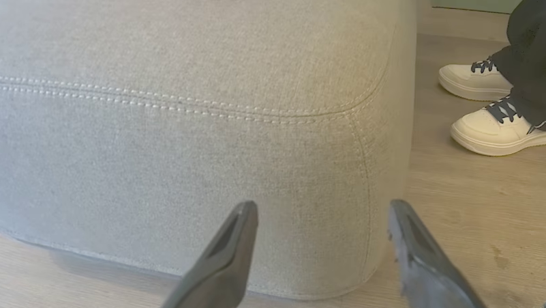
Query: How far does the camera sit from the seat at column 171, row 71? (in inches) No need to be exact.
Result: 11 inches.
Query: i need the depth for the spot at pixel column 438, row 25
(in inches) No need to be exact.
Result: 45 inches.
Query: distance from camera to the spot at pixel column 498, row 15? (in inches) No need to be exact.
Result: 47 inches.
